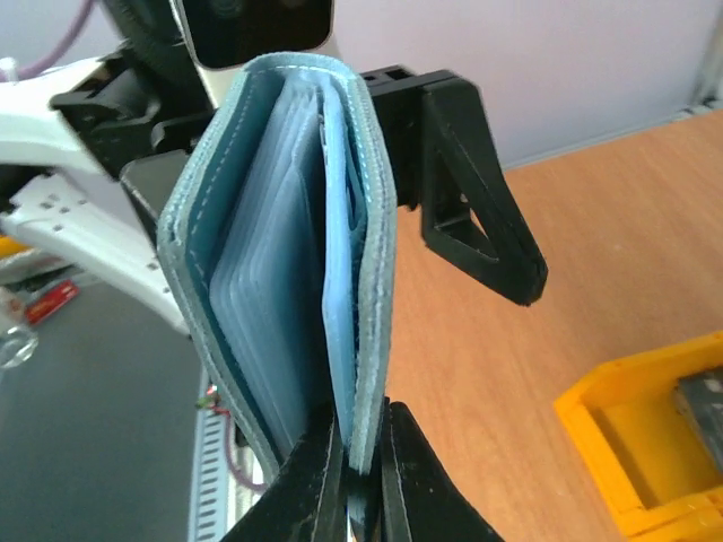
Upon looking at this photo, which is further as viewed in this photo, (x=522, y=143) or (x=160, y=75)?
(x=522, y=143)

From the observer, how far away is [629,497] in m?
0.354

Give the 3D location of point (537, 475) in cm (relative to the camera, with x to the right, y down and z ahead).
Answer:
(16.9, 19.7, 41.7)

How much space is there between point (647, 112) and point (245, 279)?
88.3 centimetres

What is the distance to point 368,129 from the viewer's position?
0.082 m

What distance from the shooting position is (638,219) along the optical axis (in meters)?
0.578

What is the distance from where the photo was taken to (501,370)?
1.616 ft

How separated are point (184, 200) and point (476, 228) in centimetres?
11.8

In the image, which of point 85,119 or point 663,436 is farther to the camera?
point 663,436

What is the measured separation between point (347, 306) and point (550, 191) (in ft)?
2.157

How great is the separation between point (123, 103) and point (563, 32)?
0.620 m

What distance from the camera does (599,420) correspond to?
1.416ft

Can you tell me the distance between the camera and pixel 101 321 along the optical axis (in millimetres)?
696

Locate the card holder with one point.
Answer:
[359,227]

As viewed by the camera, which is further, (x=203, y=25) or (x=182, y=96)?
(x=182, y=96)

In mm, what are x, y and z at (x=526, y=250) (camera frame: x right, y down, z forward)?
(48, -5, 127)

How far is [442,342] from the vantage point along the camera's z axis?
1.745ft

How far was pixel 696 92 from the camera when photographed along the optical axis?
724 mm
